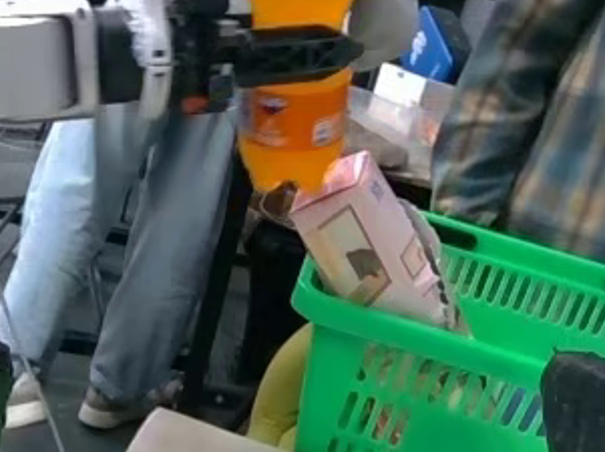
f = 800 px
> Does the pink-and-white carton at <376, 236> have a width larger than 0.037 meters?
yes
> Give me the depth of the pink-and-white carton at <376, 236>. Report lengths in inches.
20.1 inches
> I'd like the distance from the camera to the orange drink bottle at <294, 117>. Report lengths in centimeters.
45.2 centimeters
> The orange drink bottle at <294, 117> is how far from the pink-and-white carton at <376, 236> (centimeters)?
10.4 centimeters
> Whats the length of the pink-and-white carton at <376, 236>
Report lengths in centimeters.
12.3 centimeters
